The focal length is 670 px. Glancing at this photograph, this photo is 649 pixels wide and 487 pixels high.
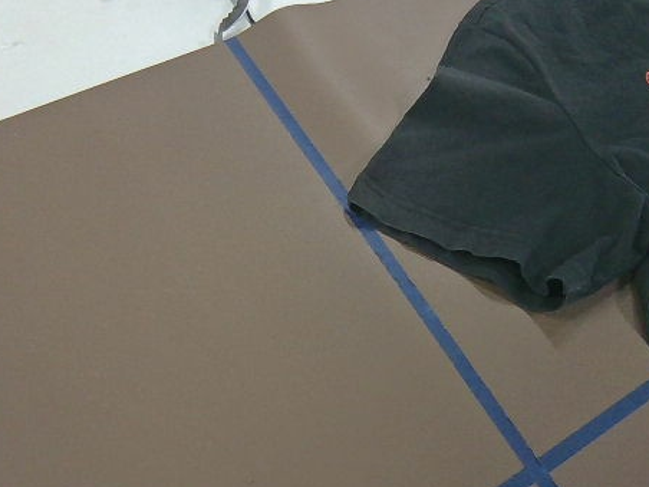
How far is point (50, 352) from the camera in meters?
0.421

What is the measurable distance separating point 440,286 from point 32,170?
300 mm

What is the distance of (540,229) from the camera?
45.5cm

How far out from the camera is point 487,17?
0.564 m

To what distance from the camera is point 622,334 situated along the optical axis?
426 millimetres

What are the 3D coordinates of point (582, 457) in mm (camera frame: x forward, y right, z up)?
(387, 152, -126)

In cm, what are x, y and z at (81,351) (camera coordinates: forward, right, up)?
(42.2, -14.9, -6.6)

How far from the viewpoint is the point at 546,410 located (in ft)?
1.314

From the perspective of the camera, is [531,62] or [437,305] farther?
[531,62]

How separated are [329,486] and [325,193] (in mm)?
201

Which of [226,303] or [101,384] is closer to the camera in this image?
[101,384]

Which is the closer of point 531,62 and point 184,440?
point 184,440

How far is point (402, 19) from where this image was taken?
1.889ft

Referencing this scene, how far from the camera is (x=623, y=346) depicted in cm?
42.1

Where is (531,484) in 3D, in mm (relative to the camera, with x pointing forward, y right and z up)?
(380, 119, -139)

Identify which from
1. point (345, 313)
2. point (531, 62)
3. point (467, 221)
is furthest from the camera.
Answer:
point (531, 62)

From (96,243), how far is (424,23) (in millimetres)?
326

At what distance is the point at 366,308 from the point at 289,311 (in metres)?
0.050

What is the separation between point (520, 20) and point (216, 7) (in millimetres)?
334

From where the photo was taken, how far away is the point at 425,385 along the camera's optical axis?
1.342ft

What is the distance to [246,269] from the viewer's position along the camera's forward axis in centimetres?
45.0

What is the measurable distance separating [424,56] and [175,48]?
27.7 centimetres

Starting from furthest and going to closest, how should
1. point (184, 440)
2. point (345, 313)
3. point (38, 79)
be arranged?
point (38, 79) → point (345, 313) → point (184, 440)
